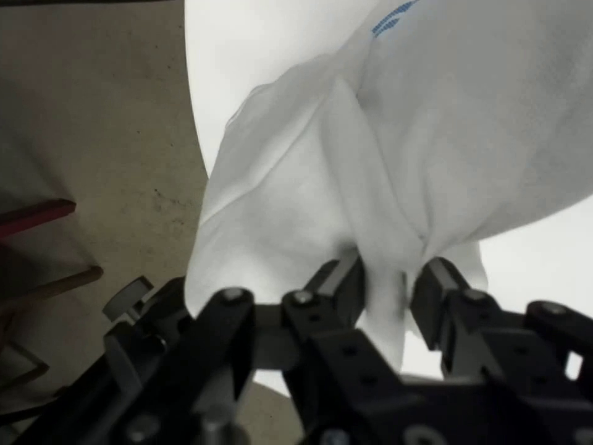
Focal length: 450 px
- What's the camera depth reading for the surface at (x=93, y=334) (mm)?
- 1620 millimeters
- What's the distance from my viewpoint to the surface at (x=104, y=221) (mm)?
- 1453 millimeters
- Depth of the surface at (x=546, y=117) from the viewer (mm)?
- 136 millimeters
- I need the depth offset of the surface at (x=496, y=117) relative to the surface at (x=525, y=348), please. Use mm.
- 45 millimeters
